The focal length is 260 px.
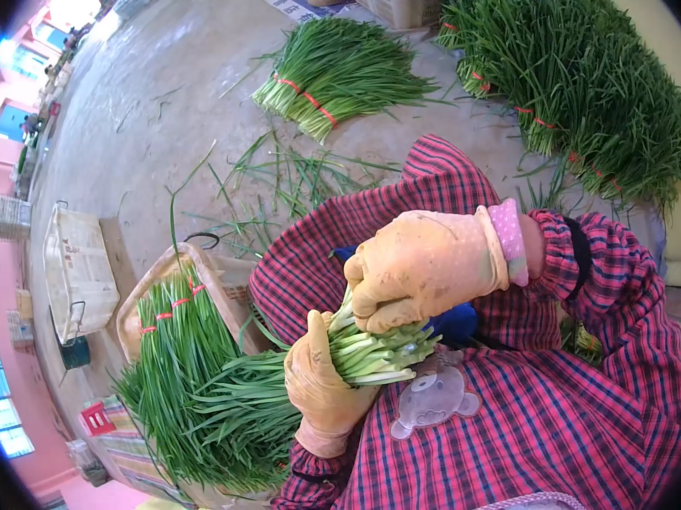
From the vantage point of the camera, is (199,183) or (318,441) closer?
(318,441)

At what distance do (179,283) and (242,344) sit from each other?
227 mm

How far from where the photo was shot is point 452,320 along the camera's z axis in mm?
297

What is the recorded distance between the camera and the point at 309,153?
0.81 metres

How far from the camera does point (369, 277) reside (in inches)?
7.32

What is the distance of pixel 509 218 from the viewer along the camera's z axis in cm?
15.1

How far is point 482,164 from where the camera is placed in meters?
0.69

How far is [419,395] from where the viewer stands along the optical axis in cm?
21.6

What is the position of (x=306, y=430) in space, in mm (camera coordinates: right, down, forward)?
(-42, 212, 263)

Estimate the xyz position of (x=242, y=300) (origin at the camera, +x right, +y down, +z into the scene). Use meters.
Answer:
(-0.223, 0.103, 0.564)

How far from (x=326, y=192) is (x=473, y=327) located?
0.60 m

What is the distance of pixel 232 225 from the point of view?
852 mm

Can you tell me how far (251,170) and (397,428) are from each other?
872 millimetres

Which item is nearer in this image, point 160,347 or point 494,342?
point 494,342

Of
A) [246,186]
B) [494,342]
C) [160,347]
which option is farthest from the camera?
[246,186]

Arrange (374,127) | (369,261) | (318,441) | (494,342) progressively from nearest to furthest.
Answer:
(369,261), (318,441), (494,342), (374,127)

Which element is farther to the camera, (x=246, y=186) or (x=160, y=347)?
(x=246, y=186)

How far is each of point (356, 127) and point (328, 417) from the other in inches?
31.53

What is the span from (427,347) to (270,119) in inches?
36.00

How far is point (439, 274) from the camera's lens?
0.16 meters

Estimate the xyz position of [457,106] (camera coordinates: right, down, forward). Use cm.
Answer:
(38.1, -48.5, 69.3)

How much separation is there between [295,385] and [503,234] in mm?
240

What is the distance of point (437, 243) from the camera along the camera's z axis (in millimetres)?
167
